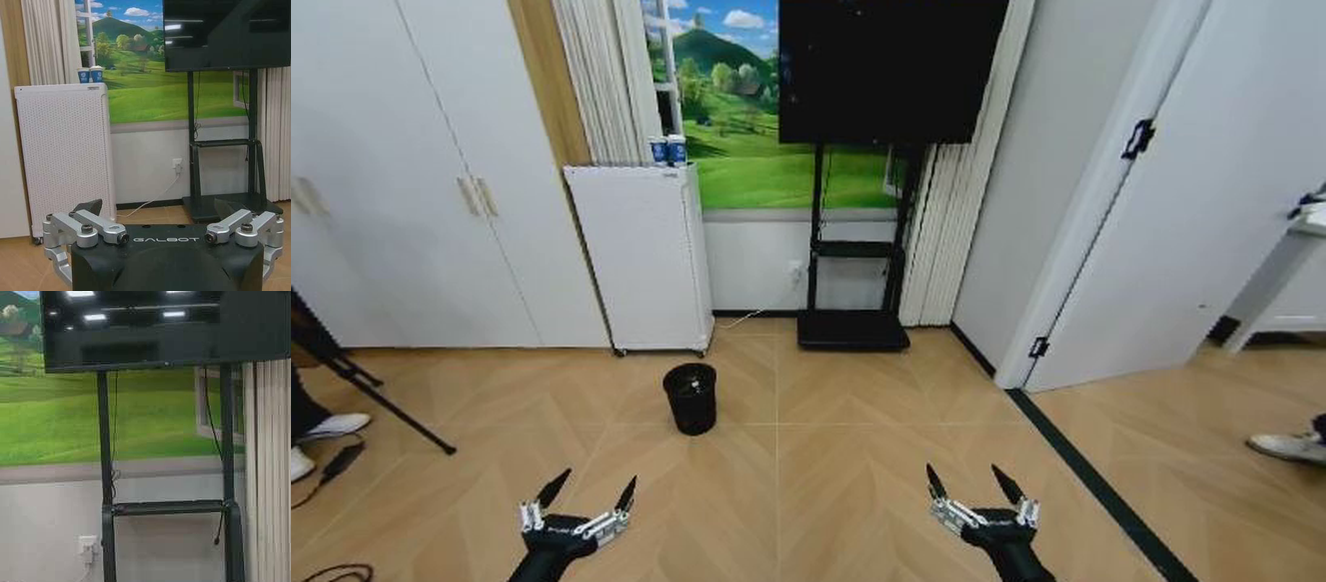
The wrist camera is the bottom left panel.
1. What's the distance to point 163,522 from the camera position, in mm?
2080 mm
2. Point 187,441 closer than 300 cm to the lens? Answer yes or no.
Yes
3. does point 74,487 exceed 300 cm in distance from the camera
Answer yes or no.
No
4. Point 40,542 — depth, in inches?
80.2 in
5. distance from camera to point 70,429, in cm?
205.1 cm
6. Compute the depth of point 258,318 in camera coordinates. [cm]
184.4 cm
